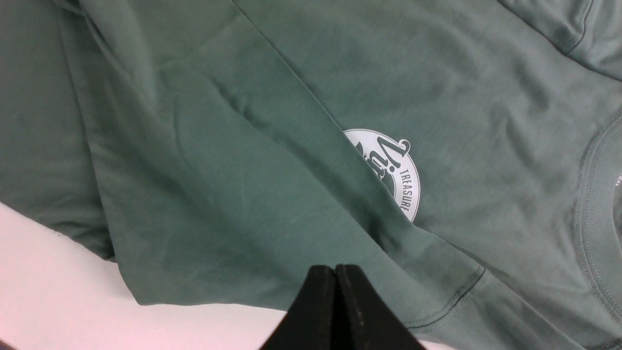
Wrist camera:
> Kindly provide the distance between pixel <106, 255> and pixel <262, 41>.
[A] 0.174 m
[B] 0.047 m
[C] 0.113 m
[D] 0.073 m
[A]
> 0.58 m — is pixel <274, 43> closer than that to the camera?
[A] No
[B] Yes
[B]
> Roughly how far is pixel <152, 229> from pixel <394, 53> in the actual scene?
[A] 0.103 m
[B] 0.380 m
[C] 0.197 m
[D] 0.053 m
[C]
> How far does the camera sit from pixel <440, 52>?
[A] 0.538 m
[B] 0.172 m
[C] 0.304 m
[D] 0.097 m
[C]
